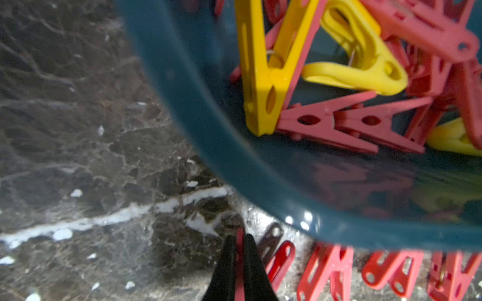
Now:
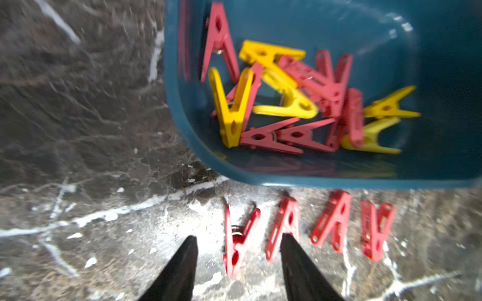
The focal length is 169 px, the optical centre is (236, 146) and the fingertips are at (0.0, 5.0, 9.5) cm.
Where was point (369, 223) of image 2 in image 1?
[448, 259]
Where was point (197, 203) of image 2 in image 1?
[200, 218]
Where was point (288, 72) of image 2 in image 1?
[370, 6]
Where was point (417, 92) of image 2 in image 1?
out of view
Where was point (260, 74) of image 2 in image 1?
[323, 5]
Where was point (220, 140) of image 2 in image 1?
[243, 122]
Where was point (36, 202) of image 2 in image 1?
out of view
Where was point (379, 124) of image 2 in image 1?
out of view
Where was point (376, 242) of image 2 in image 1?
[457, 286]
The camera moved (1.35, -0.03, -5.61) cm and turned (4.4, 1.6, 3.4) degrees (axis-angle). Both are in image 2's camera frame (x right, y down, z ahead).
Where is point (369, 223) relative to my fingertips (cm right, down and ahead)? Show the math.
Match in image 1: (448, 259)
Lens distortion: small
Corrected for the turn = (448, 259) rotated by (-4.4, -1.6, -3.4) degrees = (454, 261)
Disparity in x = 454 - 369 = 85 px
Pixels from centre = 454 - 236 = 218 px
Depth = (focal length * move right - pixels from centre * move ahead) / disparity = (169 * 1.35 - 218 * (-5.61)) / 85 = (228.15 - (-1222.98)) / 85 = 1451.13 / 85 = 17.1 cm
Right of the camera: about 13.5 cm
Down from the camera: about 7.3 cm
Offset = (right, down, depth) - fingertips = (13.5, 7.3, 17.1) - (0.0, 5.0, 9.5) = (13.5, 2.3, 7.6) cm
Would the fingertips close on that exact spot? no
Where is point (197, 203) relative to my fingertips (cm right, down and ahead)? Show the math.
Match in image 1: (200, 218)
Lens distortion: small
Corrected for the turn = (200, 218) rotated by (-4.4, -1.6, -3.4) degrees = (199, 237)
Disparity in y = 237 - 203 = 34 px
Pixels from centre = 237 - 146 = 91 px
Depth = (focal length * move down - pixels from centre * move ahead) / disparity = (169 * (-0.03) - 91 * (-5.61)) / 34 = (-5.07 - (-510.51)) / 34 = 505.44 / 34 = 14.9 cm
Right of the camera: about -3.4 cm
Down from the camera: about 4.7 cm
Offset = (right, down, depth) - fingertips = (-3.4, 4.7, 14.9) - (0.0, 5.0, 9.5) = (-3.4, -0.3, 5.4) cm
Would the fingertips close on that exact spot? no
